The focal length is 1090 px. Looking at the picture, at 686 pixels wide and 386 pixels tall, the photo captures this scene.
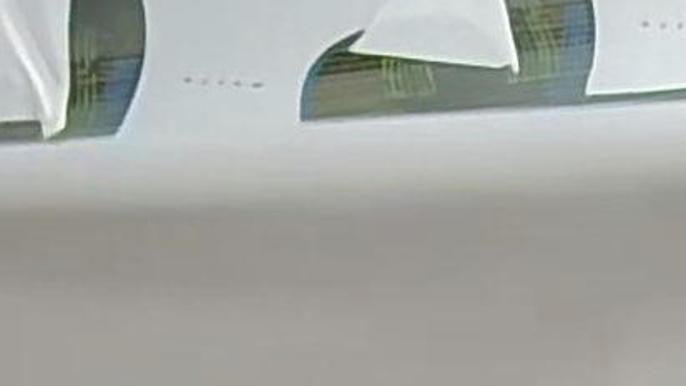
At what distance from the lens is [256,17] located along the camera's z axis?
107.0 centimetres

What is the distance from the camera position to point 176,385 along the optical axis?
58.4 centimetres

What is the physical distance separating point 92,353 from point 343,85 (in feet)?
1.54

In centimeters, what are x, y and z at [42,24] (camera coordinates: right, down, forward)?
(-28.9, -16.3, 112.1)

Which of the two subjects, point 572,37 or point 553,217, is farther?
point 572,37

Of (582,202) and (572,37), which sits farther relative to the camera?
(572,37)

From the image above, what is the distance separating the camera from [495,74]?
944mm

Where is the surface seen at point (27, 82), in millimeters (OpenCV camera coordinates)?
(-288, -100, 1059)

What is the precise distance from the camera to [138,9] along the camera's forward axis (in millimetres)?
1111

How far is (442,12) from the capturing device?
1.01m

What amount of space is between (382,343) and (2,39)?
655 millimetres

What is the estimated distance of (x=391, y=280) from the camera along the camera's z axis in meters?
0.62

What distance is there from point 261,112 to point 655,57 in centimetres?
34.7

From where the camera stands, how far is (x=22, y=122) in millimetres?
1020

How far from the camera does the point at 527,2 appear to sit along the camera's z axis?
1.00m

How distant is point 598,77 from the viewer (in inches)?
35.99

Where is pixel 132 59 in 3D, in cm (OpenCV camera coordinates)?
(-19.4, -12.4, 106.2)

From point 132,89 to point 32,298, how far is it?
0.50 metres

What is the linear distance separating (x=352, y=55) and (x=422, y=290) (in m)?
0.43

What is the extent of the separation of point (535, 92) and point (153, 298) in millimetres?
445
